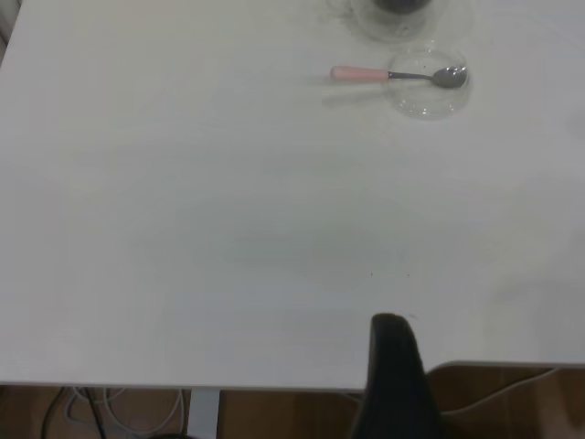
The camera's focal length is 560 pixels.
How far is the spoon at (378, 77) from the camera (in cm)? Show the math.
True span ≈ 14.0 cm
Endpoints: (331, 77), (466, 77)
Span in pixels = 466 − 331 = 135 px
Depth = focal length × true span / span in pixels = 560 × 14.0 / 135 = 58.1 cm
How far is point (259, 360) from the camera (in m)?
0.46
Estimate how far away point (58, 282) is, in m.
0.48
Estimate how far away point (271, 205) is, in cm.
51.8
